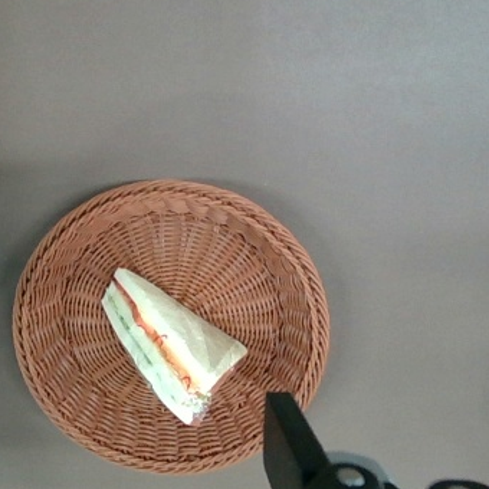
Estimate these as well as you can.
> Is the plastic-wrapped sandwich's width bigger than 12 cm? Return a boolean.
False
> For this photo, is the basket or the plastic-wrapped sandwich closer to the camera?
The plastic-wrapped sandwich.
